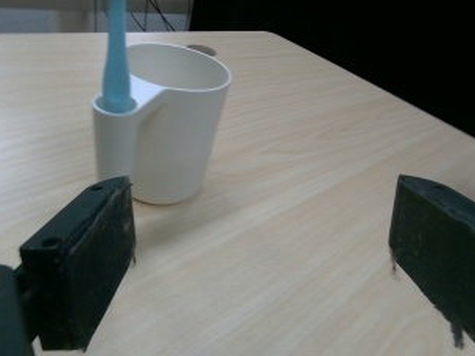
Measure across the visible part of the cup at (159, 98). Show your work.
Physical size ≈ 11.0 cm
Opposite edges: (133, 191), (175, 45)
Size in pixels = √((175 − 133)² + (191 − 45)²) = 152 px
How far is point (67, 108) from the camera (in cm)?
32.5
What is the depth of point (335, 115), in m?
0.46
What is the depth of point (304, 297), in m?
0.22
